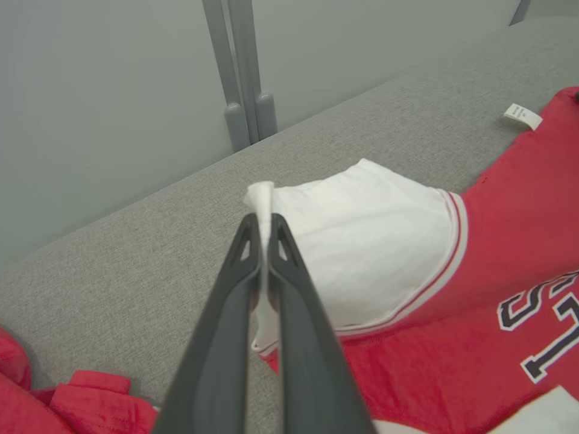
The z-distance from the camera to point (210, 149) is 63 centimetres.
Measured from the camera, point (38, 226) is 52 centimetres away.
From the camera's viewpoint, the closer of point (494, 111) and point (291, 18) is point (494, 111).
